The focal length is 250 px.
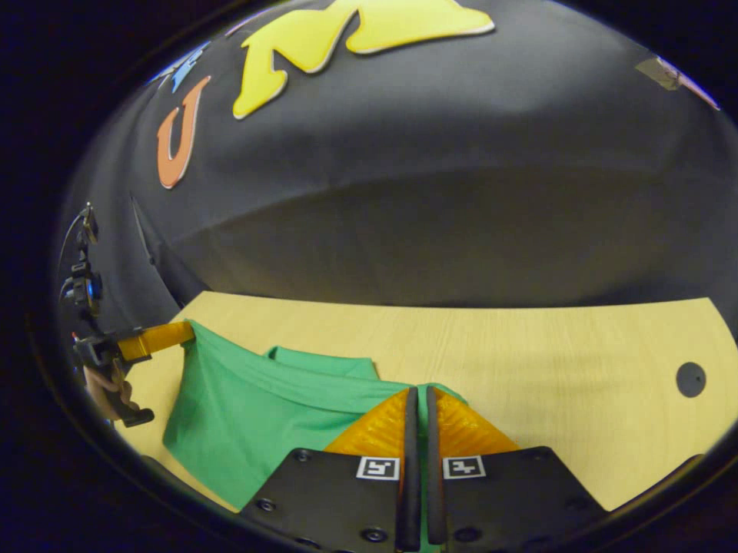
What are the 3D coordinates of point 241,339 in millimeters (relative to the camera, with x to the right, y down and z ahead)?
(-213, 110, 352)

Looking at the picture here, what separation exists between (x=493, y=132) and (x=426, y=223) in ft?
0.395

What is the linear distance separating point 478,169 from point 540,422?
247mm

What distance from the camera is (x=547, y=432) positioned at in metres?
0.114

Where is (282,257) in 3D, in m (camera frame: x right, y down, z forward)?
(-0.131, -0.032, 0.352)

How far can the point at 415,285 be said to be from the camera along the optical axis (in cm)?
29.2

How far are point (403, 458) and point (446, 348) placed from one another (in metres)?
0.184

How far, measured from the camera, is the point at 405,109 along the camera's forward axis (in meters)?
0.165

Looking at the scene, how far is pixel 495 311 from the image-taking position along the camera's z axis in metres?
0.259

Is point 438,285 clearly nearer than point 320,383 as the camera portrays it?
No

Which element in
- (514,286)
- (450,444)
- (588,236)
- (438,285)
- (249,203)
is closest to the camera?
(450,444)

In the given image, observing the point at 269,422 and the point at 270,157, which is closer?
the point at 269,422

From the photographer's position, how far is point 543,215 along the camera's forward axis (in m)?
0.175

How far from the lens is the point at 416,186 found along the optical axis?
210 mm

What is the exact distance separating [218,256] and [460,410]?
1.642ft

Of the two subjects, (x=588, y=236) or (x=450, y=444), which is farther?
(x=588, y=236)

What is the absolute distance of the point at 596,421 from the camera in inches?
3.75

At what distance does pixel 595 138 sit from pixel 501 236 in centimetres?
14.9

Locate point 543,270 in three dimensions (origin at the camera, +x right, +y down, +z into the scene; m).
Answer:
(0.180, -0.008, 0.210)

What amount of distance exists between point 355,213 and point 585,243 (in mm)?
242

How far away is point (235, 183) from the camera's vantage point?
0.301 m

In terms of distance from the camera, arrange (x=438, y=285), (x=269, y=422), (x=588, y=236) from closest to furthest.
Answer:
1. (x=588, y=236)
2. (x=269, y=422)
3. (x=438, y=285)

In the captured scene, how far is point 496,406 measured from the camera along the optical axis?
0.157m
